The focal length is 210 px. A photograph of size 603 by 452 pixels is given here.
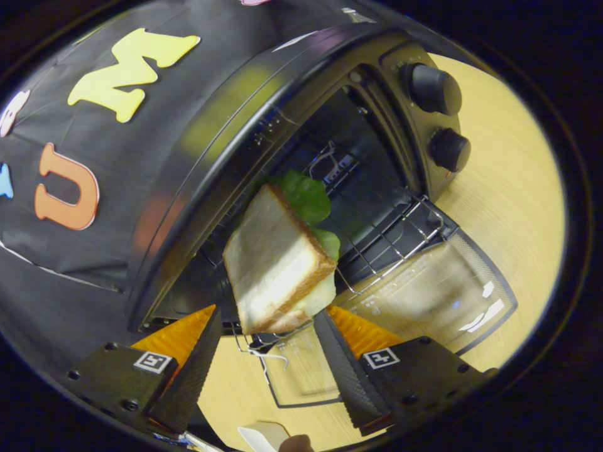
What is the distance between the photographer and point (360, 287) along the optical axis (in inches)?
8.16

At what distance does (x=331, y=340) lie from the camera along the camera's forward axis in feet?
0.33

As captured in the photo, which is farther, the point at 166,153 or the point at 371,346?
the point at 166,153

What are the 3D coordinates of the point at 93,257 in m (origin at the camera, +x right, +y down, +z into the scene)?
(-0.688, 0.114, 0.415)

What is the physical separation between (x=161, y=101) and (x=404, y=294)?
23.54 inches

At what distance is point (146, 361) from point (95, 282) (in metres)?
0.83

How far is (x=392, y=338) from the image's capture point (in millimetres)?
90

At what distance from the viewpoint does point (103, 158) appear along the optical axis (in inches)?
12.11

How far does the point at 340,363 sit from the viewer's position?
82mm

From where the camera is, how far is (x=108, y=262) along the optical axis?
1.499 feet

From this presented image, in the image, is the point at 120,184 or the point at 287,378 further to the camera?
the point at 120,184

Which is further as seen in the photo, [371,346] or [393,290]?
[393,290]

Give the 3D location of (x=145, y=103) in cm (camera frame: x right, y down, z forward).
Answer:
(-34.1, -34.5, 28.7)

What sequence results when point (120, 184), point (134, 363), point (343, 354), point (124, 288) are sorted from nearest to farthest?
point (134, 363) → point (343, 354) → point (120, 184) → point (124, 288)

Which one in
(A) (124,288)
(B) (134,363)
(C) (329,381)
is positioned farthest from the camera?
(A) (124,288)

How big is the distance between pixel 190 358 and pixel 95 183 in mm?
592

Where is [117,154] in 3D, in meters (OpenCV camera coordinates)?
(-0.443, -0.218, 0.325)

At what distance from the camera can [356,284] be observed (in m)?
0.21

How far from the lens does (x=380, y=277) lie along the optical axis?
0.20 m

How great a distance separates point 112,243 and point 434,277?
766 millimetres

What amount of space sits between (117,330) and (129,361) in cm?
80.7

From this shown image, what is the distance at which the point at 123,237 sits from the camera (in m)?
0.45

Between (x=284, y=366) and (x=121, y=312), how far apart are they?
2.395 feet
